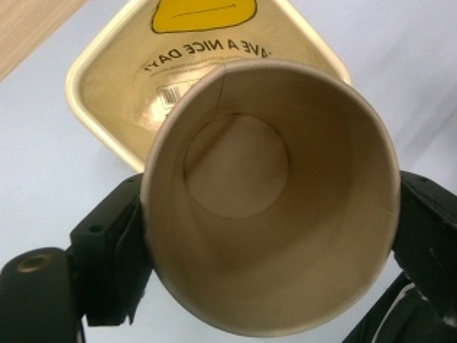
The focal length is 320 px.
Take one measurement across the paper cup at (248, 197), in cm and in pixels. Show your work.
Actual size ≈ 6.2 cm
Edges: (142, 197), (396, 197)
Size in pixels = 396 - 142 = 254 px
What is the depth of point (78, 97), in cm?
19.8
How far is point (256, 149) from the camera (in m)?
0.15
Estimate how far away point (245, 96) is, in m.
0.10
